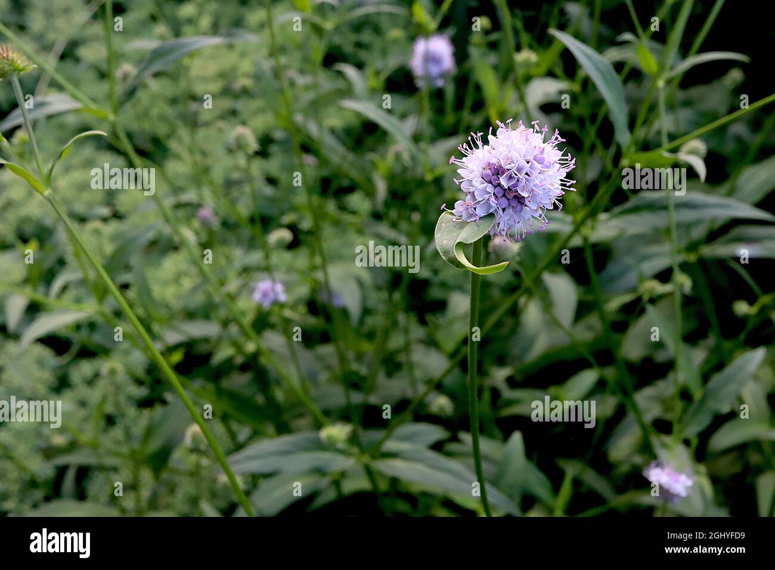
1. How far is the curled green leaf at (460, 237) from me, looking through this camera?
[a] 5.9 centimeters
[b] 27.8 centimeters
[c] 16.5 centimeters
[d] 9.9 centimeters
c
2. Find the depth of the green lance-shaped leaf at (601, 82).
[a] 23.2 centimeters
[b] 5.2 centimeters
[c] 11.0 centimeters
a
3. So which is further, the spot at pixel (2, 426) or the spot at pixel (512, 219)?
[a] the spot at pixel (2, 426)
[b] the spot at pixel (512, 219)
a
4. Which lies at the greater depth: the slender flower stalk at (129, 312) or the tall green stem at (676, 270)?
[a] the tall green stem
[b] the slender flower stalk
a
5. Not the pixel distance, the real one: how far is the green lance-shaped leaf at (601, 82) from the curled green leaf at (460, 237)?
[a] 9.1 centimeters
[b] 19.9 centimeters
a
